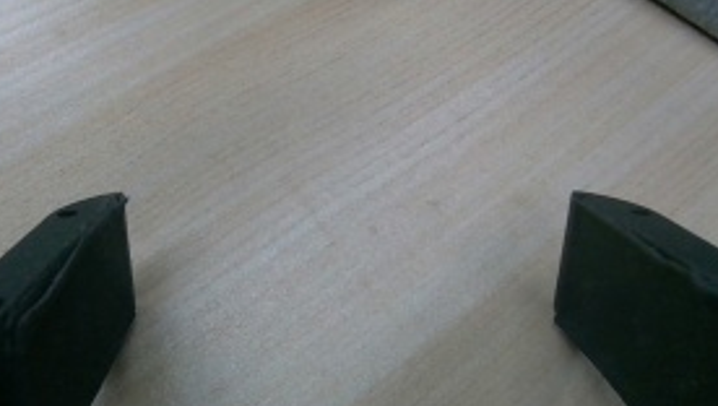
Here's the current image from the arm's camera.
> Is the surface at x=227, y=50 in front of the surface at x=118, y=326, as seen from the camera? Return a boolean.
False
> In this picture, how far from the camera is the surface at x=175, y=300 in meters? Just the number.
0.101
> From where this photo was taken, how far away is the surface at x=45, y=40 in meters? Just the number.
0.123
